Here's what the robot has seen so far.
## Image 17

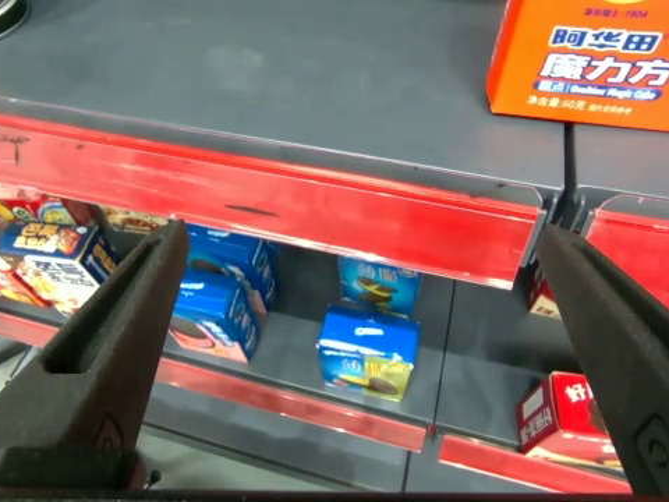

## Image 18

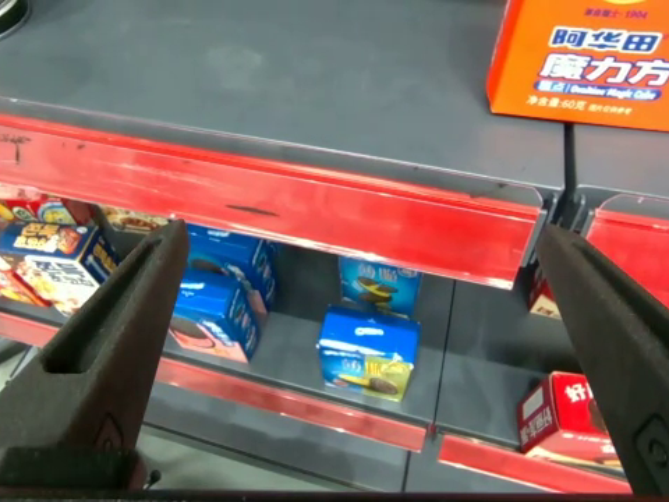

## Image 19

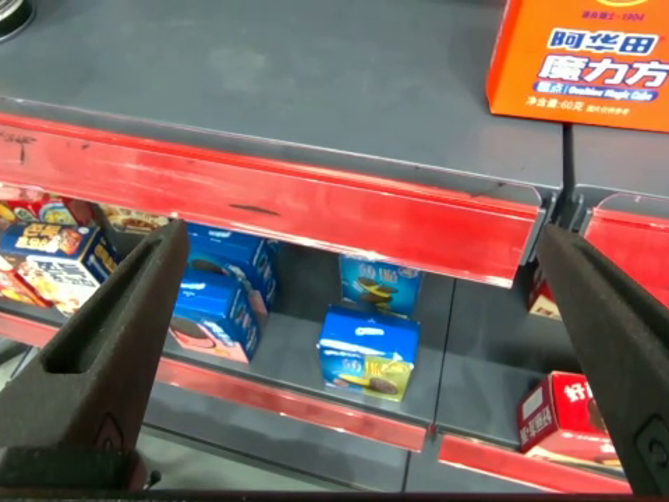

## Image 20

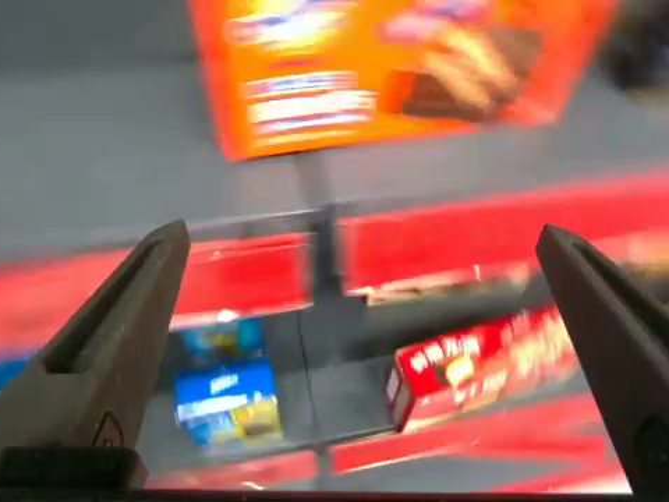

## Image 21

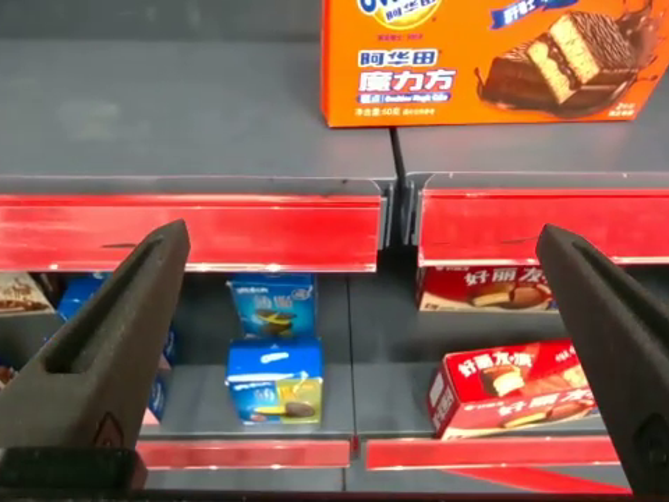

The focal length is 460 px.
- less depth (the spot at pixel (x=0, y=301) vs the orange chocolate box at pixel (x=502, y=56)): orange chocolate box at pixel (x=502, y=56)
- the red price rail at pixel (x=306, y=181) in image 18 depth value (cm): 20
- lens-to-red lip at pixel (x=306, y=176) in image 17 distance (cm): 20
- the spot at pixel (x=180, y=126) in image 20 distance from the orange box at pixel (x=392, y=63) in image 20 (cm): 12
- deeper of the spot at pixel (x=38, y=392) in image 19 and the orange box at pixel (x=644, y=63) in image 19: orange box at pixel (x=644, y=63) in image 19
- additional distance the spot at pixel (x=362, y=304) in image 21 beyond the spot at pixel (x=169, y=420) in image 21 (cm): 10
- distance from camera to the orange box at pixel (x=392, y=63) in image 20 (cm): 21
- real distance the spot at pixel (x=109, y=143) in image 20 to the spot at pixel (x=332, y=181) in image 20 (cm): 12
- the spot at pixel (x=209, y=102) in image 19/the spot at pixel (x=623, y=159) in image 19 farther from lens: spot at pixel (x=209, y=102) in image 19
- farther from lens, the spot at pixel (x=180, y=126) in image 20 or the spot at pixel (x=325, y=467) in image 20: spot at pixel (x=325, y=467) in image 20
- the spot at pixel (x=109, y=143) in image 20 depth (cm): 24
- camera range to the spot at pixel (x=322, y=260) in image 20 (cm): 23
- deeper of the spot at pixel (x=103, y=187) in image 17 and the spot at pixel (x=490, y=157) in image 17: spot at pixel (x=103, y=187) in image 17
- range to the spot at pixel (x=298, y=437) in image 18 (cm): 86
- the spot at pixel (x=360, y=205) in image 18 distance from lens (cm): 20
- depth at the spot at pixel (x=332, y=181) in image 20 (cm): 22
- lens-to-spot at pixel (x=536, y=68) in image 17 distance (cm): 19
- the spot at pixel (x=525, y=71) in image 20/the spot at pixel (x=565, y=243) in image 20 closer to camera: spot at pixel (x=565, y=243) in image 20
